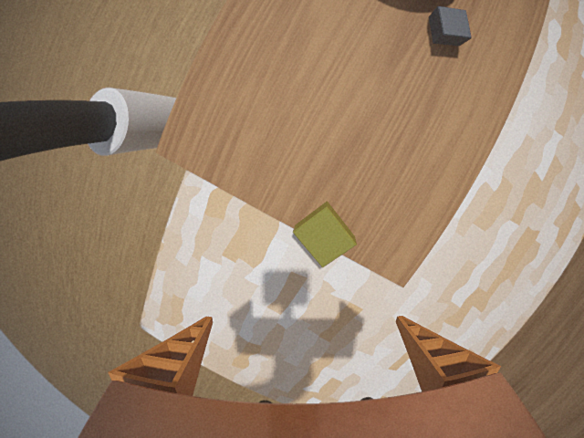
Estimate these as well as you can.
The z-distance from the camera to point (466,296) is 12.3 inches.
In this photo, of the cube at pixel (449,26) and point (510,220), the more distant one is point (510,220).
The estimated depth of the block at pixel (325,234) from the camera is 11.1 inches.
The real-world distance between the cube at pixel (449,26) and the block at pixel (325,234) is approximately 9.9 inches.
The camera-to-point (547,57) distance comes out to 8.0 inches.
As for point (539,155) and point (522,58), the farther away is point (539,155).
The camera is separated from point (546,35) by 7.7 inches.
